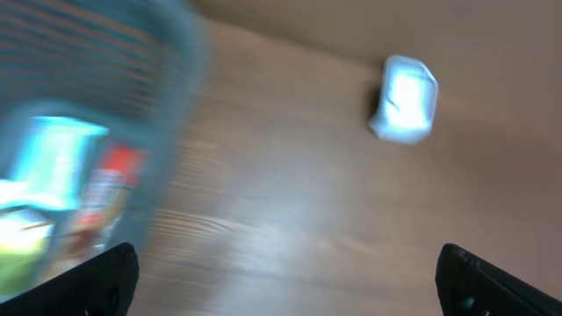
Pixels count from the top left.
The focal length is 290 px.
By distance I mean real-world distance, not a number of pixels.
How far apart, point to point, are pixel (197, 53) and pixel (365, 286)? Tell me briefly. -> approx 513 mm
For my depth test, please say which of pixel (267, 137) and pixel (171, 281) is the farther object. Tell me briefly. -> Probably pixel (267, 137).
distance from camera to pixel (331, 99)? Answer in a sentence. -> I'd estimate 573 mm.
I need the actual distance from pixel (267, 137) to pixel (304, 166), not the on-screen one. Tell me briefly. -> Straight line: 84 mm.
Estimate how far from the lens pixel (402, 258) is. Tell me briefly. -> Depth: 508 mm.
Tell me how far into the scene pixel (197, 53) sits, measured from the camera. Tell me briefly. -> About 534 mm.
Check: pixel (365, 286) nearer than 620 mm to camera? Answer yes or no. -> Yes.
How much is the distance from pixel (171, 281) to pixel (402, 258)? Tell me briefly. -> ~389 mm
